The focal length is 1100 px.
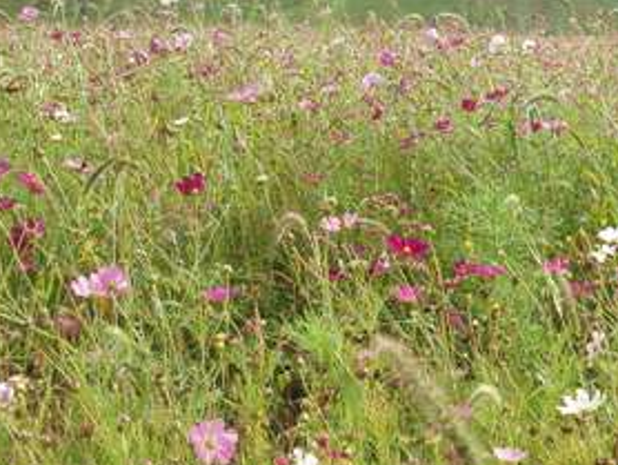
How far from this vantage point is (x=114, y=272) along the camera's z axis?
8.26ft

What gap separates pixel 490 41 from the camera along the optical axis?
540cm

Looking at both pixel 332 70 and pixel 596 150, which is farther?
pixel 332 70

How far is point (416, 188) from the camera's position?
3.89m

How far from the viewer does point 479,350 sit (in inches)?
108

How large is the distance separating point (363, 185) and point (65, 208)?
105cm

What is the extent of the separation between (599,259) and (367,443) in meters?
0.78

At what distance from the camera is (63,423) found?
8.43 ft

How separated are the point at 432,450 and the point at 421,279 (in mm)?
920

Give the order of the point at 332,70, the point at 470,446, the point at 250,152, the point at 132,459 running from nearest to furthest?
the point at 470,446
the point at 132,459
the point at 250,152
the point at 332,70

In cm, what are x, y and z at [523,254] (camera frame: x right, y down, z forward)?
(62, 6, 314)

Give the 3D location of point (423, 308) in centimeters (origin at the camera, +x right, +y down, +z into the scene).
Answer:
(33, 22, 317)

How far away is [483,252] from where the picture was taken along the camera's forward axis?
3.20 meters

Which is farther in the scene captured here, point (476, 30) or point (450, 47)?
point (476, 30)

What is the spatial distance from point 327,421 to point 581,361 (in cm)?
63

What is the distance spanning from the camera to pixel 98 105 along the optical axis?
433 centimetres

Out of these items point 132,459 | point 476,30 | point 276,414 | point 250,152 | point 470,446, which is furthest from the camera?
point 476,30

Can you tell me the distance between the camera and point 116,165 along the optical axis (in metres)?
2.73

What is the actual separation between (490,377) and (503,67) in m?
2.67

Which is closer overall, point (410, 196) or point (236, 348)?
point (236, 348)

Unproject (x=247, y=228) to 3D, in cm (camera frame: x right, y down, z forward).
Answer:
(-20, -2, 368)

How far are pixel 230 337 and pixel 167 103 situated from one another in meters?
1.89

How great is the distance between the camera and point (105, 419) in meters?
2.31
